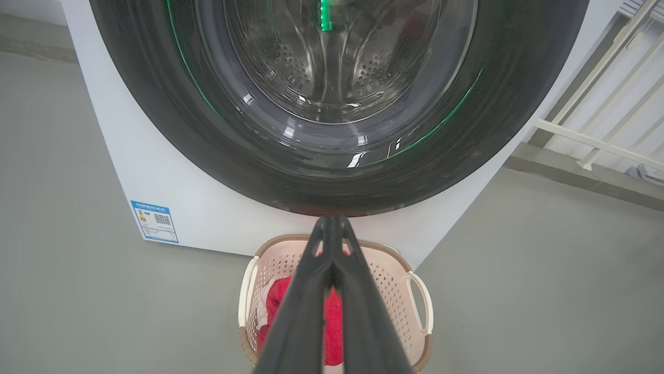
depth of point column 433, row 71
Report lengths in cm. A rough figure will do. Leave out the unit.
32
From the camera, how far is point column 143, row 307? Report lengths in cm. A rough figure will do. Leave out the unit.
49
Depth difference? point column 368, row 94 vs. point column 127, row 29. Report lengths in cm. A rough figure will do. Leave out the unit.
11
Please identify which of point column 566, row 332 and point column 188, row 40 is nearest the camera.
point column 188, row 40
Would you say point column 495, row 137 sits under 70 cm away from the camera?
Yes.
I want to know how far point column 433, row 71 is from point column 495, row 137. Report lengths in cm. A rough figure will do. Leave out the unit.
12
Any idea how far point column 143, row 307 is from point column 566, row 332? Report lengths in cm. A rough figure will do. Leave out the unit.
106
